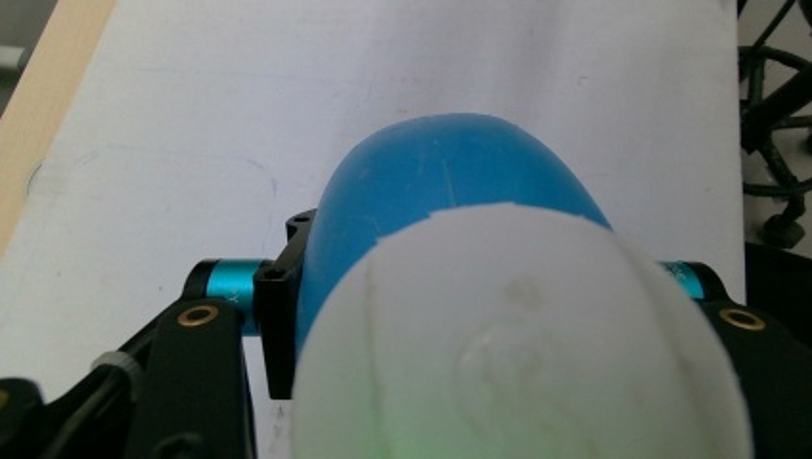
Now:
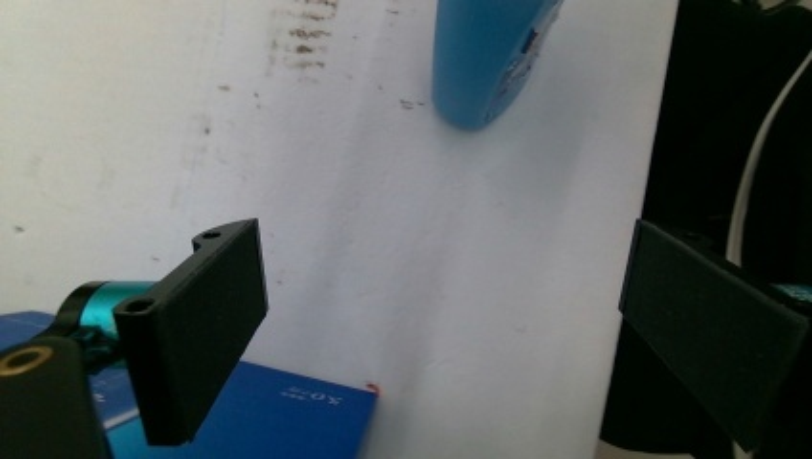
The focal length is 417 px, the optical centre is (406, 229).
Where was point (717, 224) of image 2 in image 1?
out of view
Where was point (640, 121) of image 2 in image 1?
out of view
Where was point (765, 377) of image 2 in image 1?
on the gripper
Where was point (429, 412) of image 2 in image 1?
out of view
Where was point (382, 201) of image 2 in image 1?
out of view
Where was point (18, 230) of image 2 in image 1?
out of view
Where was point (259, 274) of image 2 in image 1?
on the gripper
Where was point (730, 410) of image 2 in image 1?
on the gripper
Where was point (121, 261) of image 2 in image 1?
out of view
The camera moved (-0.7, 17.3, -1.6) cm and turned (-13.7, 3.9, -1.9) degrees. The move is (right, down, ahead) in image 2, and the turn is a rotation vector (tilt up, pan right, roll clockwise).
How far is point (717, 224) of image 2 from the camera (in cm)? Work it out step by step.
Same point in image 1: out of view, so can't triangulate
Depth: about 35.3 cm
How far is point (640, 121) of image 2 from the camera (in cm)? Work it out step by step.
Same point in image 1: out of view, so can't triangulate
Depth: about 26.9 cm
